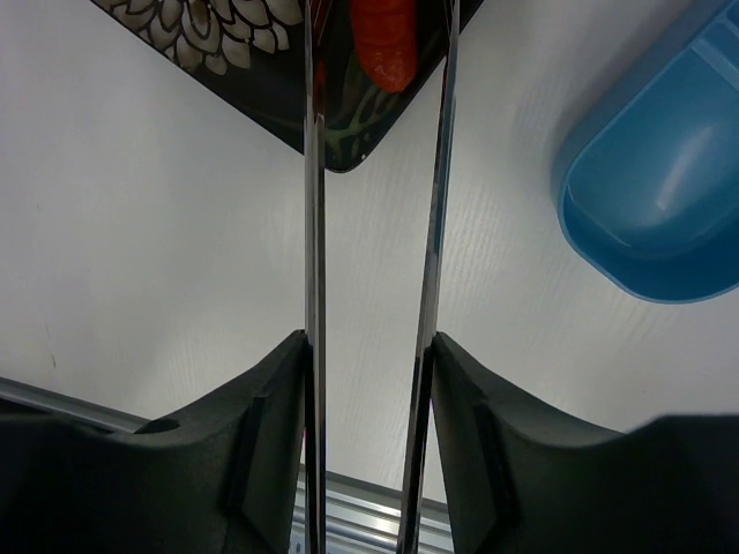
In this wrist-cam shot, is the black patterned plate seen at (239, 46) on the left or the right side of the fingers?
left
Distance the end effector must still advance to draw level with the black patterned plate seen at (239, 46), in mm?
156 mm
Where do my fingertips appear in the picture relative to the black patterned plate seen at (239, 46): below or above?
below
